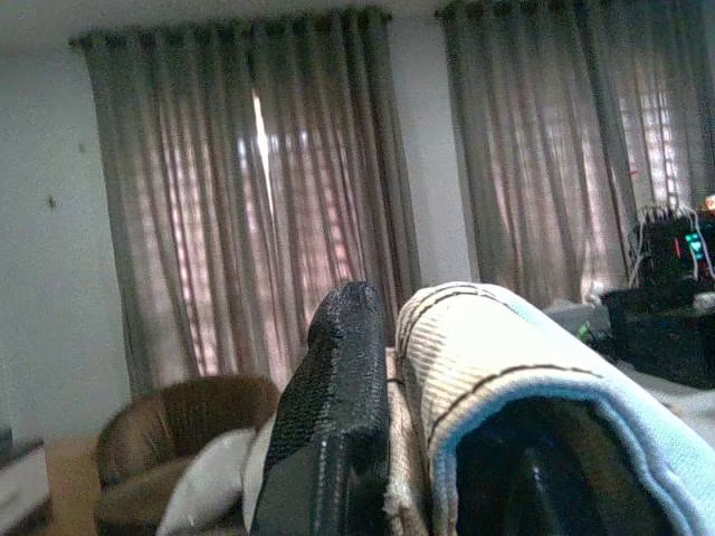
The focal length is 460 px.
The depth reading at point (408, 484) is 62 millimetres.
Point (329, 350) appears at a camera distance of 70 millimetres.
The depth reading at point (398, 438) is 68 millimetres.
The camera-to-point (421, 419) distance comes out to 66 millimetres.
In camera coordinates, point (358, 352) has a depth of 69 millimetres.
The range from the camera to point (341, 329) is 75 millimetres.
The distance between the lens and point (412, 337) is 78 millimetres.
